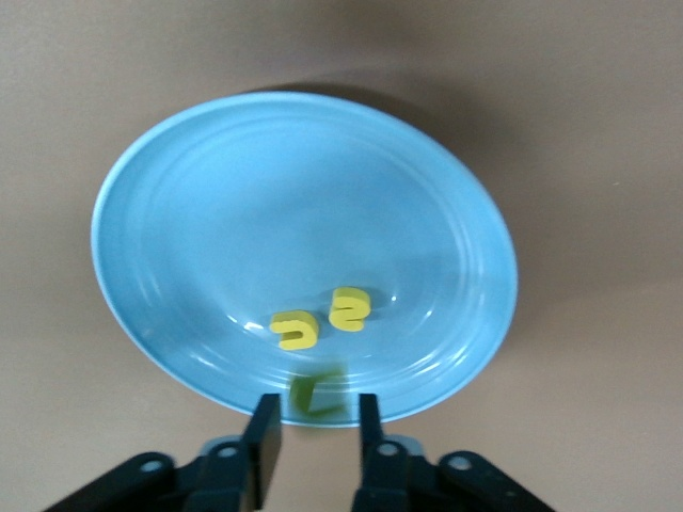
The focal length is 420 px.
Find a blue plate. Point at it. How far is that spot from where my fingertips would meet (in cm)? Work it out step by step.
Where the fingertips would meet: at (318, 416), depth ≈ 16.4 cm
Blue plate: at (128, 192), depth ≈ 17.3 cm
Forward = object depth − fingertip depth = 17.3 − 16.4 = 0.9 cm
Right of the fingertips ≈ -8.1 cm
Down from the fingertips ≈ -9.1 cm
Distance = √(forward² + right² + down²) = √(0.9² + (-8.1)² + (-9.1)²) = 12.2 cm
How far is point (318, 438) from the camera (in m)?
0.30
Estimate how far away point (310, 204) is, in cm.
18.3
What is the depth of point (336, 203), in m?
0.18
